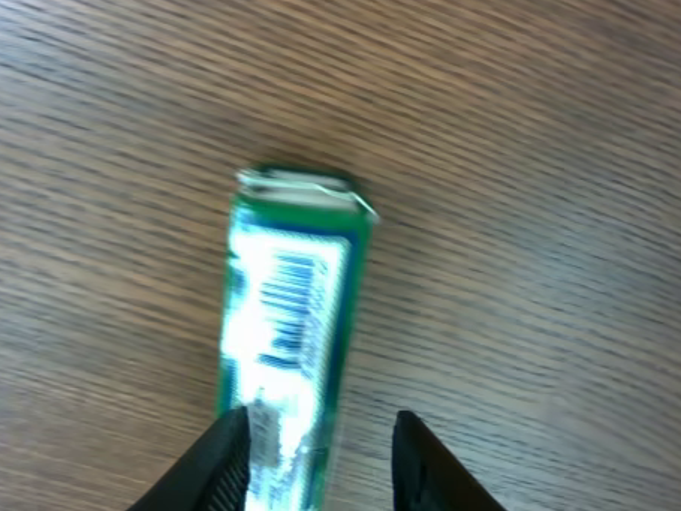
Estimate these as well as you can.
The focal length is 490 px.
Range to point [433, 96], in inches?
4.3 inches
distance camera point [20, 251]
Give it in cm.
11.3 centimeters
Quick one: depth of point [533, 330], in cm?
13.0 centimeters
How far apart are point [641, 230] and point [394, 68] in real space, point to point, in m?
0.074 meters
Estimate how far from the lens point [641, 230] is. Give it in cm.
12.3 centimeters
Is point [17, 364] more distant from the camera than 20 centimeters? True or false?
false
